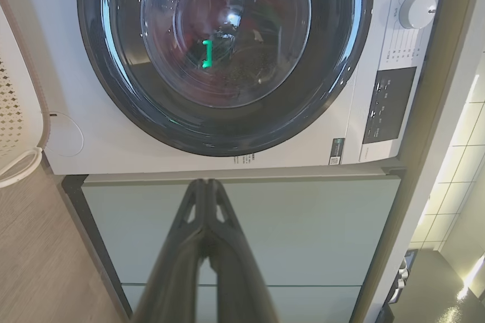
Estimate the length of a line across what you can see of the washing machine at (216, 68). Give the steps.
True size ≈ 71.2 cm
Edges: (53, 68), (420, 68)
Size in pixels = 420 - 53 = 367 px
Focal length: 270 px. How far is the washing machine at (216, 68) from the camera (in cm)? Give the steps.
Distance = focal length · true size / size in pixels = 270 · 71.2 / 367 = 52.4 cm
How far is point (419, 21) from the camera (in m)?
0.44
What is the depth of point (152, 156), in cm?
62.8
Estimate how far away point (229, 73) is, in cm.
53.6
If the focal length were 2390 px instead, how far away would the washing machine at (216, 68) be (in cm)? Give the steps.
Distance = focal length · true size / size in pixels = 2390 · 71.2 / 367 = 463.7 cm
